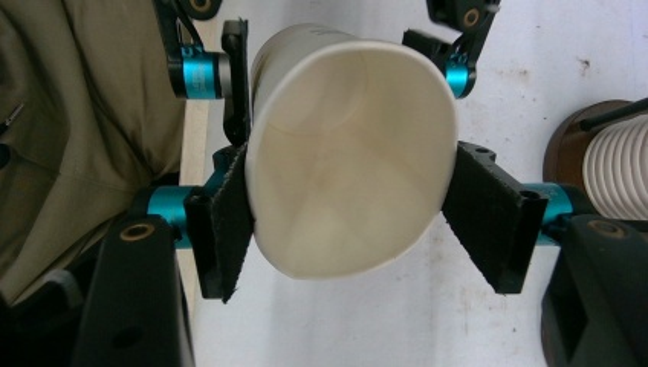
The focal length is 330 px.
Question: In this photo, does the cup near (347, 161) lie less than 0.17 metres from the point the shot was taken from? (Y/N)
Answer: Y

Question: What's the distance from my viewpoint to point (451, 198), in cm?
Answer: about 10.3 centimetres

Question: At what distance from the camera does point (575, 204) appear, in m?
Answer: about 0.078 metres

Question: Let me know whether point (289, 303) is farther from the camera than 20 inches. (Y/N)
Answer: N

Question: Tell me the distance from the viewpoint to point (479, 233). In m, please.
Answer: about 0.091 metres

